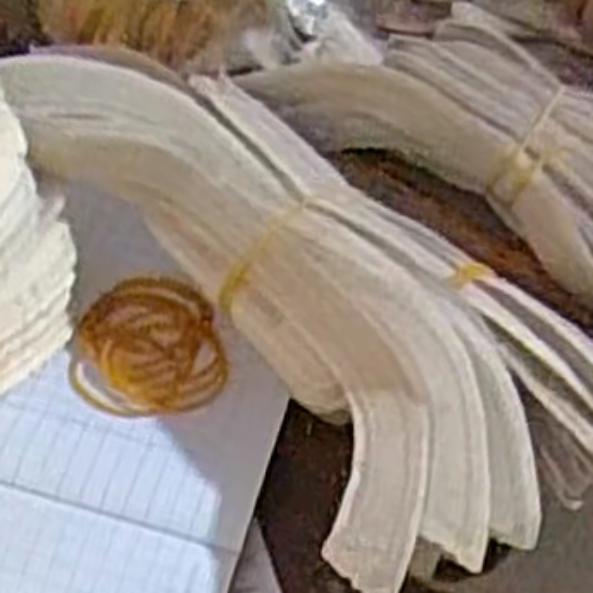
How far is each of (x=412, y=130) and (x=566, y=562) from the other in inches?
6.91

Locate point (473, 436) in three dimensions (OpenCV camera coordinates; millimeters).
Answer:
(57, 46, 398)

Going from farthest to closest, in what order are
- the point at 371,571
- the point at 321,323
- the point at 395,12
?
the point at 395,12, the point at 321,323, the point at 371,571

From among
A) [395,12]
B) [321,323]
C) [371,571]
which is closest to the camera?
[371,571]

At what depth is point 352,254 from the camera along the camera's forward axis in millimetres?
423

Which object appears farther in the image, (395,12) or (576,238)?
(395,12)

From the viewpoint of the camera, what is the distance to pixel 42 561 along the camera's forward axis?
15.62 inches

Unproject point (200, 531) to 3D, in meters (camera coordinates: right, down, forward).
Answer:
(-0.033, 0.080, 0.409)

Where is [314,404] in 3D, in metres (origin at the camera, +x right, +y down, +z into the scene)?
(0.006, 0.038, 0.431)

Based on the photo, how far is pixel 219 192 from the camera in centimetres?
42.7

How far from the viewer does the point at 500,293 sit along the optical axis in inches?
17.02

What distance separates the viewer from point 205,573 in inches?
15.65

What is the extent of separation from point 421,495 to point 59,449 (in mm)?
130

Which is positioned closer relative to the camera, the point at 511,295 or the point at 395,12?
the point at 511,295

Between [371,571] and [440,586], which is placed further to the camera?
[440,586]

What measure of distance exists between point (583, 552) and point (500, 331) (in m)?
0.091

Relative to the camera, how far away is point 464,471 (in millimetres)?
393

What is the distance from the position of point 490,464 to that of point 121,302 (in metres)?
0.158

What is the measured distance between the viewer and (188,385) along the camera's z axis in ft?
1.465

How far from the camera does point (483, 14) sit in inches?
22.63

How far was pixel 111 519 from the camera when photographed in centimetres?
40.7

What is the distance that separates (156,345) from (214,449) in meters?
0.051

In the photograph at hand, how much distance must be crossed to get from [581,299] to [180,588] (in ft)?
0.646
